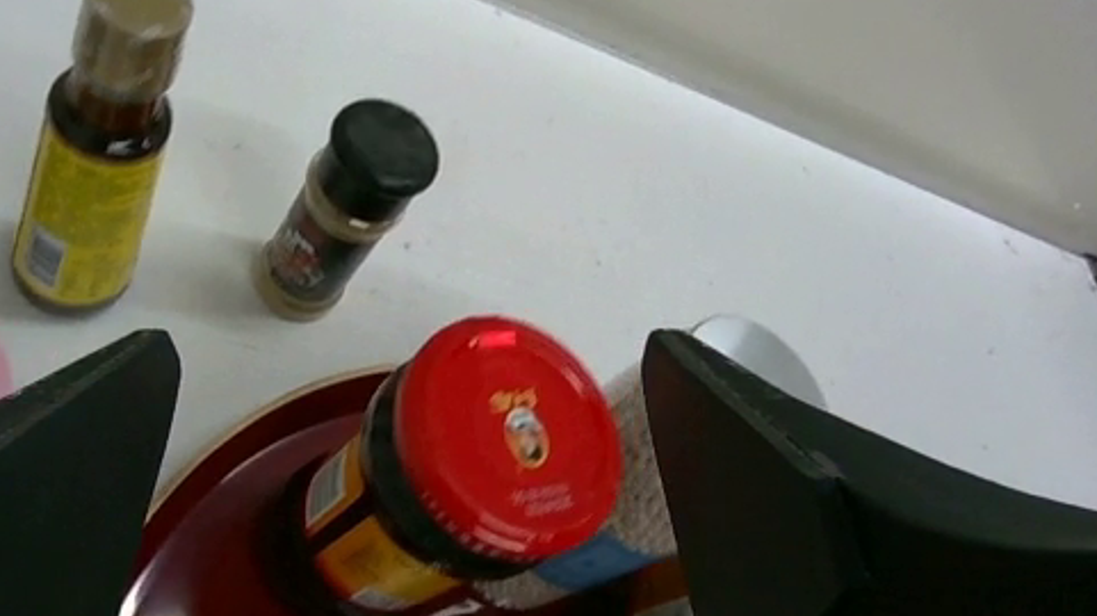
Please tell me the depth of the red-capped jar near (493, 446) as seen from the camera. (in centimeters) 22.7 cm
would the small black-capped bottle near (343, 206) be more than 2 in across no
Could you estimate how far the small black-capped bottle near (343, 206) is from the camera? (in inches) 12.5 in
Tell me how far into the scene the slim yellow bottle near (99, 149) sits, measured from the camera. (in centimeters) 26.0 cm
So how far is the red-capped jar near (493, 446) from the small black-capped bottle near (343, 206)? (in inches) 4.8 in
